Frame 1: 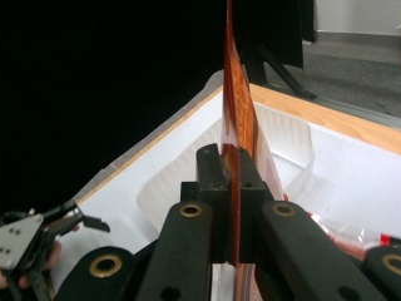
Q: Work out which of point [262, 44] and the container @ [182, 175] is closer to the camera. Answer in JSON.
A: {"value": "container @ [182, 175]"}
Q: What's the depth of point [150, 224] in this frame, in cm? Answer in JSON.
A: {"value_cm": 45.4}
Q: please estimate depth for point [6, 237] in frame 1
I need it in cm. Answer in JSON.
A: {"value_cm": 31.0}
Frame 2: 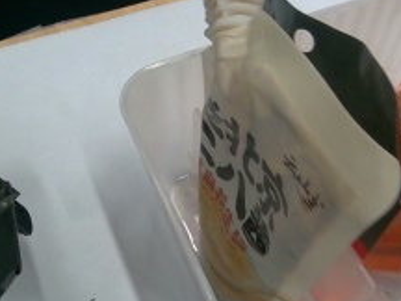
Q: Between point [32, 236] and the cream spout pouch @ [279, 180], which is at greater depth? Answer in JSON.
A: {"value": "point [32, 236]"}
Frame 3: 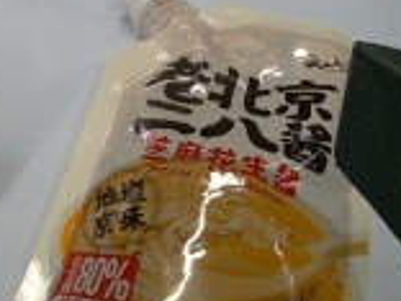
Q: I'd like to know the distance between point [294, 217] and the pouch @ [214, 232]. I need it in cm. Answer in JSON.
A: {"value_cm": 2.3}
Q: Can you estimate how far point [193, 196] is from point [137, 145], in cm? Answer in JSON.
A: {"value_cm": 2.6}
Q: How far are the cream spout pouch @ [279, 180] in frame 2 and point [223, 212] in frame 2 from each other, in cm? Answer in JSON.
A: {"value_cm": 4.5}
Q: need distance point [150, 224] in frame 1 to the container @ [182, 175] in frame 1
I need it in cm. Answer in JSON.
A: {"value_cm": 10.7}
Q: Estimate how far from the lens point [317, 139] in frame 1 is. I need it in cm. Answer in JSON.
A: {"value_cm": 45.1}
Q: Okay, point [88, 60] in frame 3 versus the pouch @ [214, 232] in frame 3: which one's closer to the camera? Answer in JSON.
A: {"value": "pouch @ [214, 232] in frame 3"}
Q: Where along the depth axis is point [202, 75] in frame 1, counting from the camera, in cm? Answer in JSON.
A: {"value_cm": 165.0}
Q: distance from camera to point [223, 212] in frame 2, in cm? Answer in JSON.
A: {"value_cm": 15.4}
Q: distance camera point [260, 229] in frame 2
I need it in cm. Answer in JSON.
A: {"value_cm": 13.2}
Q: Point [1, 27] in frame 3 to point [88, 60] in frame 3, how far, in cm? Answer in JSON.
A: {"value_cm": 4.1}
